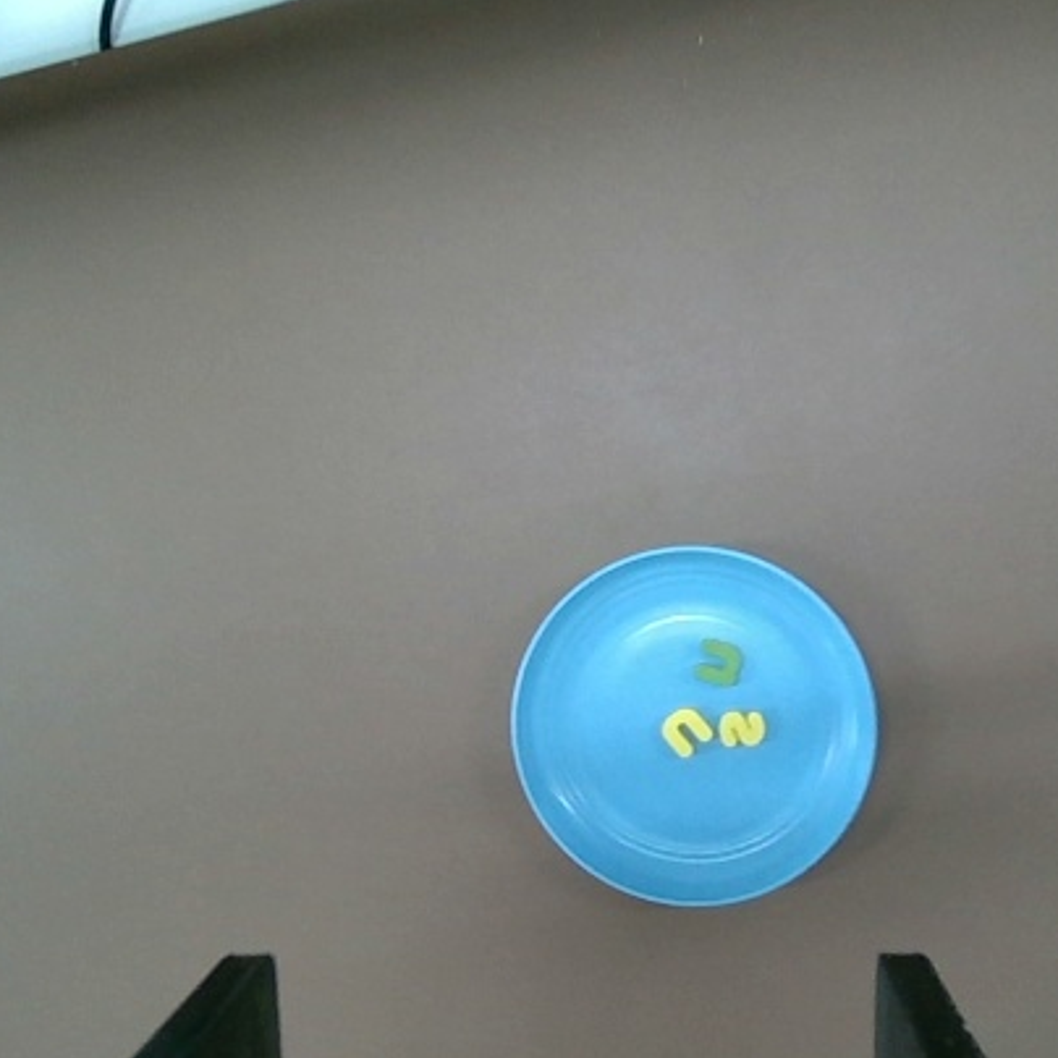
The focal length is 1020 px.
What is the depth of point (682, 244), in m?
0.556
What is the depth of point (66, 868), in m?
0.616
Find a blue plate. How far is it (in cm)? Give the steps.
Location: (692, 692)
Endpoints: (511, 726), (875, 726)
Size in the image = 875 − 511 = 364 px
Physical size ≈ 19.7 cm
Distance = focal length × physical size ÷ size in the image = 1020 × 19.7 ÷ 364 = 55.2 cm
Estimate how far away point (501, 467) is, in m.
0.575
